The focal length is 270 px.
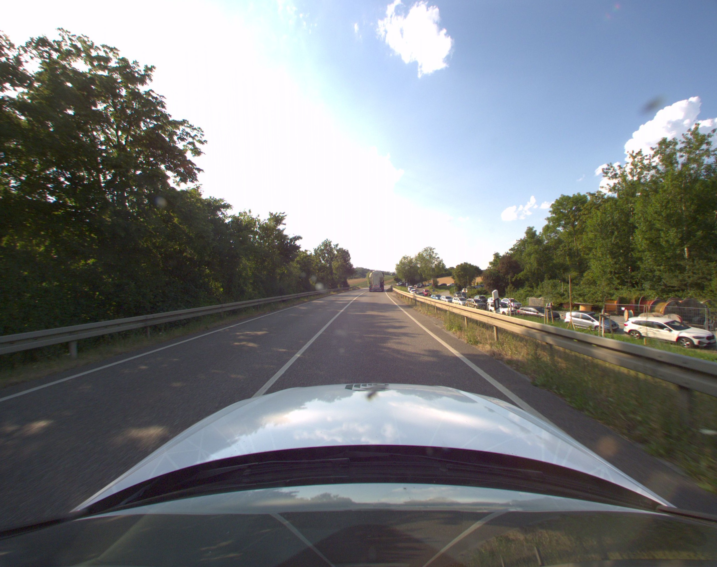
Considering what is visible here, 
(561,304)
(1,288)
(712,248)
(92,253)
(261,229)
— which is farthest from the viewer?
(561,304)

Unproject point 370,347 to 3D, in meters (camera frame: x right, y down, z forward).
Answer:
(0.17, 1.61, 6.73)

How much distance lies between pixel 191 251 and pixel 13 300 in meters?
5.17

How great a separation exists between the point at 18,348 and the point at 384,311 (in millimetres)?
13174

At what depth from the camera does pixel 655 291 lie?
32.9 m

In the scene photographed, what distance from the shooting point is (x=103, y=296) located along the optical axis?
9318mm

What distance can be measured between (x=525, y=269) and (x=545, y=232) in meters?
11.9

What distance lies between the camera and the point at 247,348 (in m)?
6.73

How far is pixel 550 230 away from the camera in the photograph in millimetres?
61413

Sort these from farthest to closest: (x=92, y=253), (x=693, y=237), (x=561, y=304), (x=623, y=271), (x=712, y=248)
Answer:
(x=623, y=271) > (x=561, y=304) > (x=693, y=237) > (x=712, y=248) > (x=92, y=253)

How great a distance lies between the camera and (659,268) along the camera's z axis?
30.0 m

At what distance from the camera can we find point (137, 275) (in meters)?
10.7

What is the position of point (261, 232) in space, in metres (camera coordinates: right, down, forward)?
(-8.74, -4.18, 22.98)

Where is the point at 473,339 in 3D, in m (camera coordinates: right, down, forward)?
(2.80, 1.46, 6.85)

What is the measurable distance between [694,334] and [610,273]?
24.1m

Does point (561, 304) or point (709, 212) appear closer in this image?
point (709, 212)

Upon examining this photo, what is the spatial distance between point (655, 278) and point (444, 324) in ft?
129

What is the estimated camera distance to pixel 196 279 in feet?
47.8

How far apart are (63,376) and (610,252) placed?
5049cm

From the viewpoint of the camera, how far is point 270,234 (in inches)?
959

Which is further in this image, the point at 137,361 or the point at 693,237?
the point at 693,237

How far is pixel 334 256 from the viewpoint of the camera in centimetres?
5987

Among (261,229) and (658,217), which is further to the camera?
(658,217)
